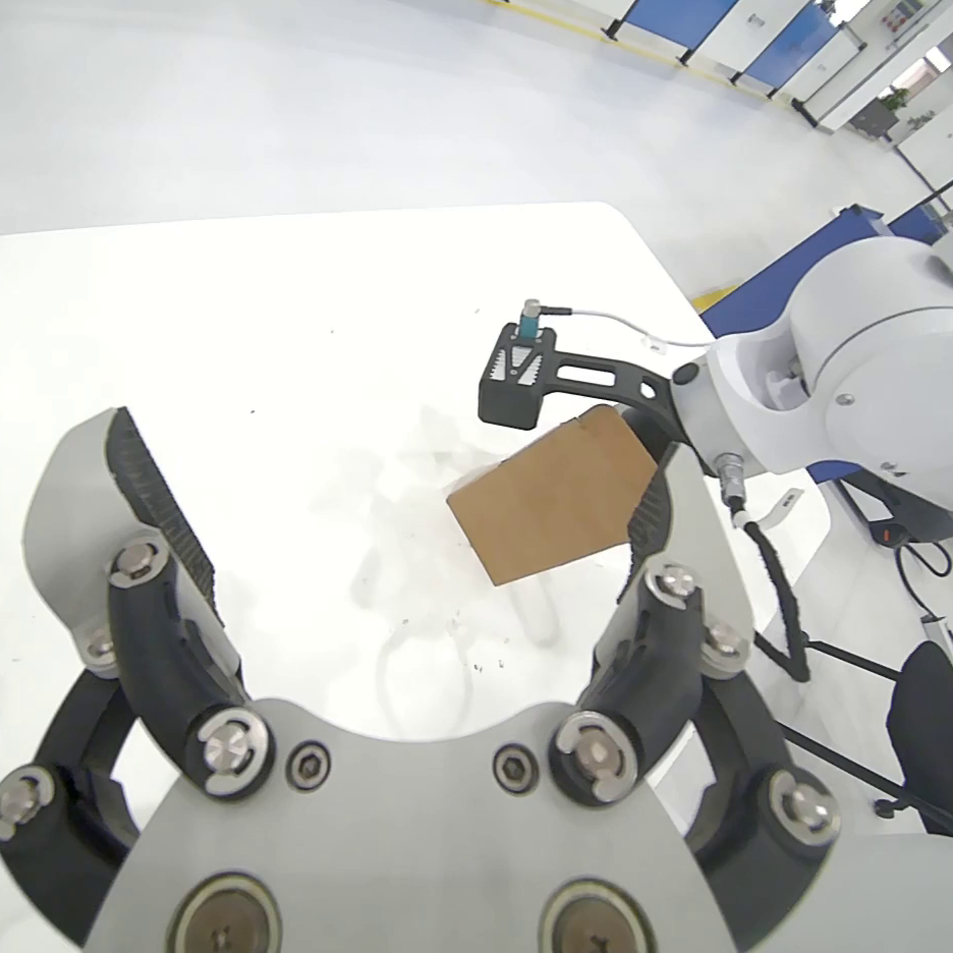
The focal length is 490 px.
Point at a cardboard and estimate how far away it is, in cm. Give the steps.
Location: (560, 499)
Endpoints: (529, 445), (591, 553)
Apparent span = √((591 − 529)² + (553 − 445)²) = 125 px
Physical span ≈ 7.9 cm
Depth = focal length × physical span ÷ apparent span = 490 × 7.9 ÷ 125 = 31.0 cm
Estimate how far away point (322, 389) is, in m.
0.405
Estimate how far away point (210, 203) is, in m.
1.350
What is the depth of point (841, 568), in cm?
187.5
